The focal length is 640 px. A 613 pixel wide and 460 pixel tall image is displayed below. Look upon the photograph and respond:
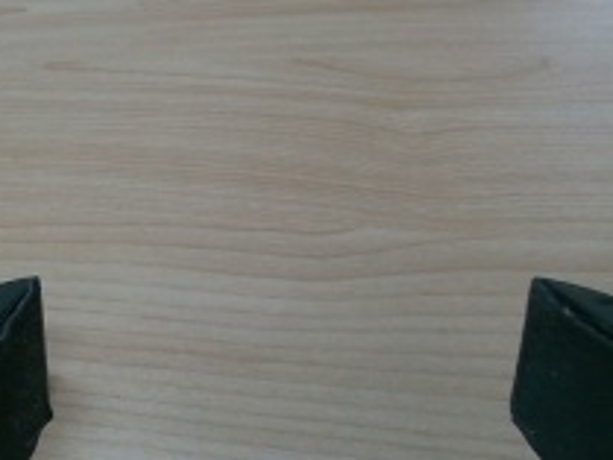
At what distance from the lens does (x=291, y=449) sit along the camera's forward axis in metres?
0.154

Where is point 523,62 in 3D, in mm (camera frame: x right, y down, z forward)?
(81, -63, 259)

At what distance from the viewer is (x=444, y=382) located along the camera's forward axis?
0.165 metres

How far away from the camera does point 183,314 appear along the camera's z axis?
18.4 cm

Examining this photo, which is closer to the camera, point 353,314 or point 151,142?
point 353,314

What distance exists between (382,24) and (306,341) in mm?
165

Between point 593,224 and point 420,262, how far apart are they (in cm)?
5.2

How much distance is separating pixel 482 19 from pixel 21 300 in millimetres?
246

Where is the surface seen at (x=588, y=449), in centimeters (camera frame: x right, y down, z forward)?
(3.6, 2.8, 8.4)

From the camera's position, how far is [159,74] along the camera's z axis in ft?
0.899

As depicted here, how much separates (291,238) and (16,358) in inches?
5.03

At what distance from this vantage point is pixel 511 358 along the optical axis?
0.169m

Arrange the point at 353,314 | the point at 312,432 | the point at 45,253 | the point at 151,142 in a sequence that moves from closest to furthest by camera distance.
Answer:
1. the point at 312,432
2. the point at 353,314
3. the point at 45,253
4. the point at 151,142

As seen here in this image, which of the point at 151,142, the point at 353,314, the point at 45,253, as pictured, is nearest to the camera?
the point at 353,314

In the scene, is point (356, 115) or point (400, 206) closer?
point (400, 206)

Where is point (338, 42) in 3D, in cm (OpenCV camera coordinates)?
(1.2, -7.9, 28.0)

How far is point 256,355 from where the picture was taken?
173 millimetres

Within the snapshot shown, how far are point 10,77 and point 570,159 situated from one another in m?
0.235

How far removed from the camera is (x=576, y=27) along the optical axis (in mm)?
273

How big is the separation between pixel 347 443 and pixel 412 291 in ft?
0.166

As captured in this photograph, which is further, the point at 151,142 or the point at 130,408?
the point at 151,142

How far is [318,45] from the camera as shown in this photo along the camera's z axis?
27.9 centimetres

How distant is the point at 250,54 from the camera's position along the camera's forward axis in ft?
0.914
